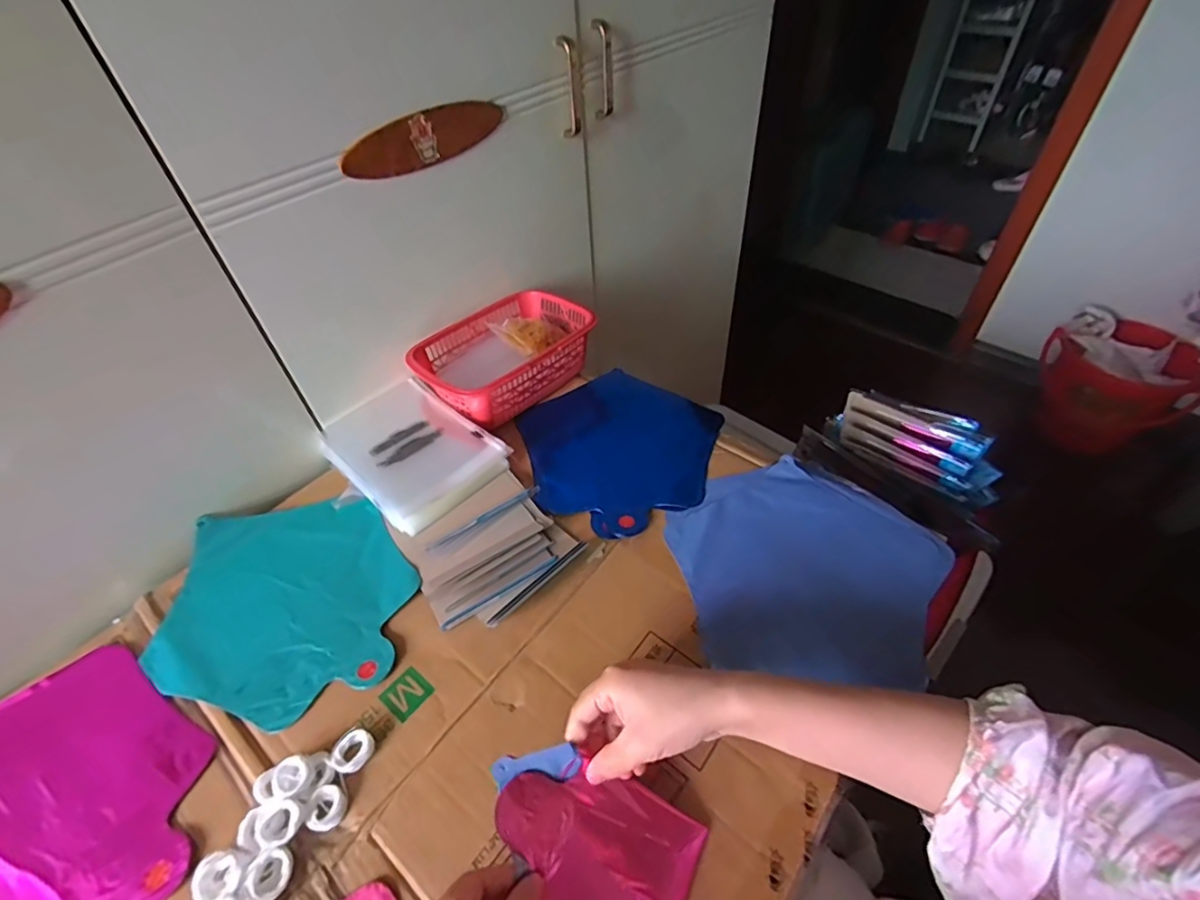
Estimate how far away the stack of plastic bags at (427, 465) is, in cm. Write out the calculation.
Endpoints: (366, 400), (464, 499)
Physical size ≈ 15.3 cm
Size in pixels = √((464 − 366)² + (499 − 400)²) = 139 px
Focal length ≈ 550 px
Depth = focal length × physical size / size in pixels = 550 × 15.3 / 139 = 60.5 cm
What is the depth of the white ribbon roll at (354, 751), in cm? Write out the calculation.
Endpoints: (370, 732), (335, 771)
Physical size ≈ 3.8 cm
Size in pixels = √((370 − 335)² + (771 − 732)²) = 52 px
Depth = focal length × physical size / size in pixels = 550 × 3.8 / 52 = 40.2 cm
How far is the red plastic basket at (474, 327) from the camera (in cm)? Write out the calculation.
Endpoints: (441, 398), (590, 309)
Physical size ≈ 21.7 cm
Size in pixels = √((590 − 441)² + (398 − 309)²) = 174 px
Depth = focal length × physical size / size in pixels = 550 × 21.7 / 174 = 68.6 cm
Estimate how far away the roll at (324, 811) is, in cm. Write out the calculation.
Endpoints: (326, 784), (326, 832)
Physical size ≈ 3.4 cm
Size in pixels = 832 − 784 = 48 px
Depth = focal length × physical size / size in pixels = 550 × 3.4 / 48 = 39.0 cm
